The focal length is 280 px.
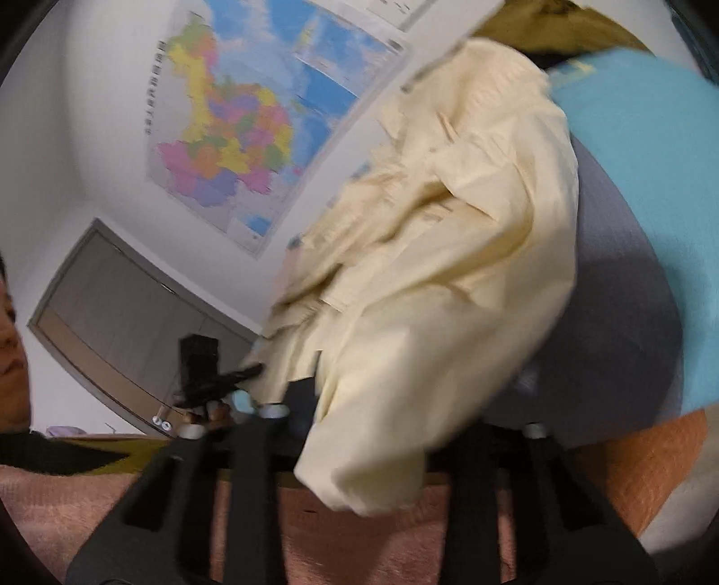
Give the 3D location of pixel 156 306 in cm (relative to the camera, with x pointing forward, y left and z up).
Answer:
(133.6, 123.7, -7.6)

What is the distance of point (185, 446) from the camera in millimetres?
63

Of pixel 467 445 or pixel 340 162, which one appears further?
pixel 340 162

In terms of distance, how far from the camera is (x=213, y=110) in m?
0.546

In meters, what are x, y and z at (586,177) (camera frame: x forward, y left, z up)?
(0.127, -0.149, 0.077)

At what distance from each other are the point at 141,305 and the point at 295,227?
1.218 m

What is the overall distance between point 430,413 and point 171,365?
172.0 cm

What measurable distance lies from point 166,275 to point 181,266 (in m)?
0.175

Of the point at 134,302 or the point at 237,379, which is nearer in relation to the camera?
the point at 237,379

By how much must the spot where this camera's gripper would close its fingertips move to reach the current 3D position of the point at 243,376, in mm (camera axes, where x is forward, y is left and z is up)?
(235, 172, -82)

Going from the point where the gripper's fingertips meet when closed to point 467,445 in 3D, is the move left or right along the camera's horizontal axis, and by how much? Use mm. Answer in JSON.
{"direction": "right", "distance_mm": 27}

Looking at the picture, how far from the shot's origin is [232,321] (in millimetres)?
1589

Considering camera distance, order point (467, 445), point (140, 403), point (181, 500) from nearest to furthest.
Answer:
point (181, 500) < point (467, 445) < point (140, 403)

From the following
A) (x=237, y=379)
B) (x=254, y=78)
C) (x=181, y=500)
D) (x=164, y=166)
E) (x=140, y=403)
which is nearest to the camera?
(x=181, y=500)

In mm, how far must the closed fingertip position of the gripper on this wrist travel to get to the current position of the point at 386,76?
547

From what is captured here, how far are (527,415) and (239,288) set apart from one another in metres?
1.446

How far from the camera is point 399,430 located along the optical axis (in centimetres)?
6.2

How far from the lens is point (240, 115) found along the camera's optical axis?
55.6cm

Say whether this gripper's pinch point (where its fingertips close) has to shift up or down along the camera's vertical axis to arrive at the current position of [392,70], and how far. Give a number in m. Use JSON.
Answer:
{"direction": "up", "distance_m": 0.467}

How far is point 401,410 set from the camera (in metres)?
0.064

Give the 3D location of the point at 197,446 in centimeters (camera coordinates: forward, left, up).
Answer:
(6.3, 5.0, -4.6)

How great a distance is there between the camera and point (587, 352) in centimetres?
10.0

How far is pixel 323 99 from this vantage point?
1.614ft

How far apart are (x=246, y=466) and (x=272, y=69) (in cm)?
68.3

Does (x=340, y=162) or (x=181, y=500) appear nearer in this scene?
(x=181, y=500)

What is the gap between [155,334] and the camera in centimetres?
129.7

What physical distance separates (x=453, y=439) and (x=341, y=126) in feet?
2.085
